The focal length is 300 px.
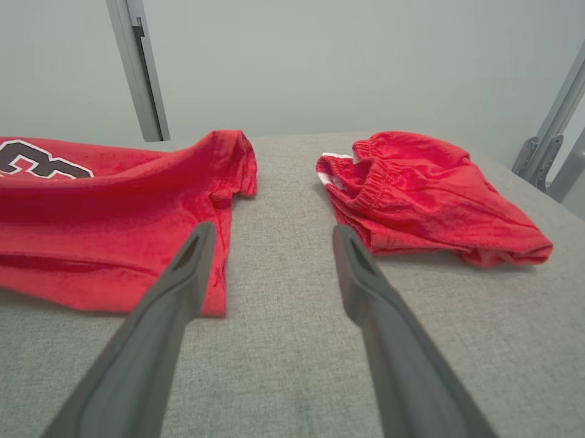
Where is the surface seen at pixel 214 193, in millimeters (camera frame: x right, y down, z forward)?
(-71, -24, 265)

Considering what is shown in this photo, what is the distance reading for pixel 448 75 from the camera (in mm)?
693

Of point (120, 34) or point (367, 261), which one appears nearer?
point (367, 261)

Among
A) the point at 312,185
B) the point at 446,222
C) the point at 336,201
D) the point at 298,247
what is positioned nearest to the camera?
the point at 446,222

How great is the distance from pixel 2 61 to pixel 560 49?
121.9 centimetres

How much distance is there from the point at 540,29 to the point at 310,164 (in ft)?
2.28

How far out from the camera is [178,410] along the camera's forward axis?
156 millimetres

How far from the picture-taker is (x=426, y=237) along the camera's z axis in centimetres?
22.3

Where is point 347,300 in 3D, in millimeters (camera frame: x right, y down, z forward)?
(16, 23, 87)

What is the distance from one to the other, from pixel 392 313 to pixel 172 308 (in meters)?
0.05

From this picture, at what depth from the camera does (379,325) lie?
0.234 ft

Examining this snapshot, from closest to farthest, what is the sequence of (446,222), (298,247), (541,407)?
(541,407), (446,222), (298,247)

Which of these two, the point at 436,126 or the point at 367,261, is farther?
the point at 436,126

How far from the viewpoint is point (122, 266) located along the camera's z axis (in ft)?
0.67

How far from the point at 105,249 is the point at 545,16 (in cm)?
92.7

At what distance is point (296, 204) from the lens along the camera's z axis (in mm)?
292

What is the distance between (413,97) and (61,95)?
79.8 centimetres

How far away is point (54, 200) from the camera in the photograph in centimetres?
19.6

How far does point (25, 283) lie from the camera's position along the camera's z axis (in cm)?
18.0

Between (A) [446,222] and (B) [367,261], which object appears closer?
(B) [367,261]

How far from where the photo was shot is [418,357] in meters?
0.06

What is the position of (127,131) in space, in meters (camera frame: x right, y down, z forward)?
(-0.388, -0.207, 0.674)

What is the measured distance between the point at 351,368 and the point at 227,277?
0.10 m
